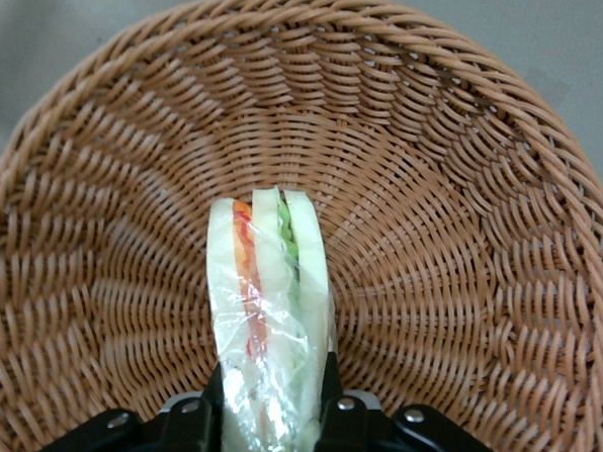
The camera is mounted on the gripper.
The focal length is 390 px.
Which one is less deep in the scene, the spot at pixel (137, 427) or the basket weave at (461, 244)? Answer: the spot at pixel (137, 427)
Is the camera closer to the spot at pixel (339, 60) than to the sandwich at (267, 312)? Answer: no
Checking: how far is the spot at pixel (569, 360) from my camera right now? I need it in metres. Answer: 0.167 metres
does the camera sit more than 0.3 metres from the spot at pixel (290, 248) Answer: no
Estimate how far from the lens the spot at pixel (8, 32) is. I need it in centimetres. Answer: 23.7 centimetres
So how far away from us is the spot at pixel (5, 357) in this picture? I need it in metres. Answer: 0.187 metres
